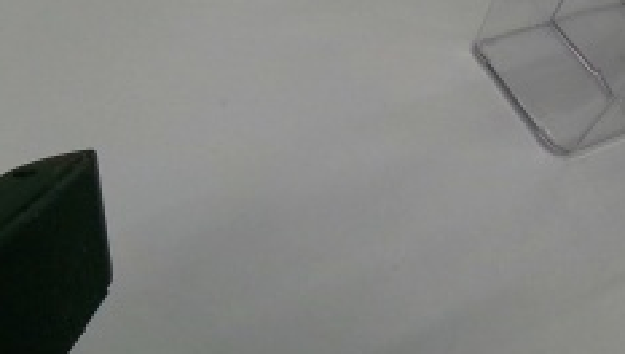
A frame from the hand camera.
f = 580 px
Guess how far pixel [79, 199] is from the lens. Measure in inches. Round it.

Depth: 3 inches.

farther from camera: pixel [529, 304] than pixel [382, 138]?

no

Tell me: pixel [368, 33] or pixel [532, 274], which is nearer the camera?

Pixel [532, 274] is nearer the lens.

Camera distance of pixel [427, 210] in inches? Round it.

Its depth is about 7 inches.

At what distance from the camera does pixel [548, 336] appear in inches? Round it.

Maybe 6 inches.

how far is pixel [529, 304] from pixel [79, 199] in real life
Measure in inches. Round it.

roughly 5 inches

